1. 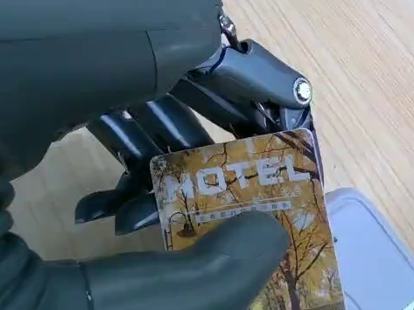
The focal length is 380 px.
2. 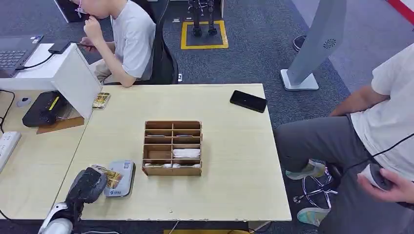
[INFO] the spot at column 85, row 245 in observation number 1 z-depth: 0.160 meters
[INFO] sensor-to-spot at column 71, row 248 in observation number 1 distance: 0.159 meters
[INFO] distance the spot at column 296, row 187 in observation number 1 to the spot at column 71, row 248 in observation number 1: 0.097 meters
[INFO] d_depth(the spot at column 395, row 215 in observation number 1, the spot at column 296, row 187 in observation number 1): 0.074 meters
